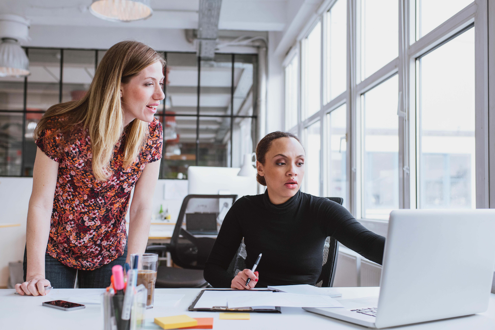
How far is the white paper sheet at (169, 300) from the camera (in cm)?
104.9
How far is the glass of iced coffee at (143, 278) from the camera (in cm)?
93.1
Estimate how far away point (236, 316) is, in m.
0.901
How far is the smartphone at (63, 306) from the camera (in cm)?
96.4
